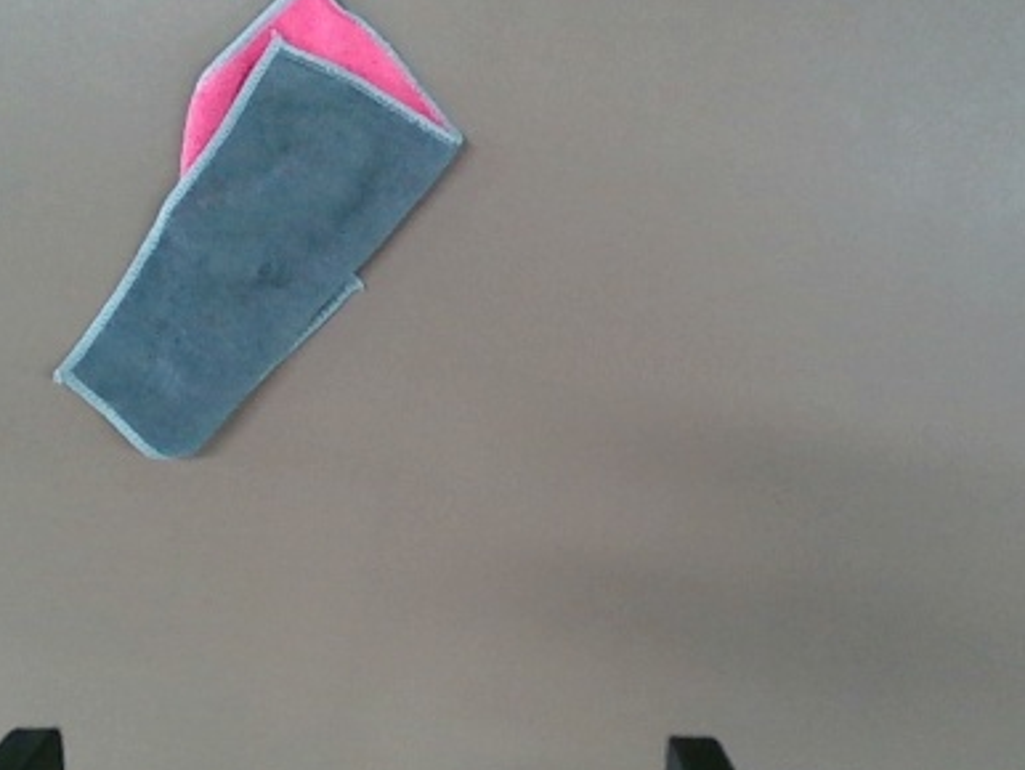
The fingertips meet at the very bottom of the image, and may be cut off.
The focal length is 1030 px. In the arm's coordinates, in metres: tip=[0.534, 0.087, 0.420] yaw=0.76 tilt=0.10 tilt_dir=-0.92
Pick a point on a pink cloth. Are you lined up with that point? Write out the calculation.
Pink cloth: at (309, 19)
Going straight down, the gripper lands at: (422, 333)
Gap right in the image: about -0.056 m
Gap up in the image: about 0.166 m
Image right, in the arm's axes = (cos(yaw), sin(yaw)) = (cos(0.76), sin(0.76)) = (0.725, 0.689)
Image up, in the arm's axes = (-sin(yaw), cos(yaw)) = (-0.689, 0.725)
Move = gap right * image right + gap up * image up = -0.056 * (0.725, 0.689) + 0.166 * (-0.689, 0.725) = (-0.155, 0.082) m
New position = tip + move = (0.534, 0.087) + (-0.155, 0.082) = (0.379, 0.169) m
Distance to move = sqrt((-0.155)^2 + 0.082^2) = 0.175 m
Lined up (within 0.02 m)? 0.175 >= 0.02, so no
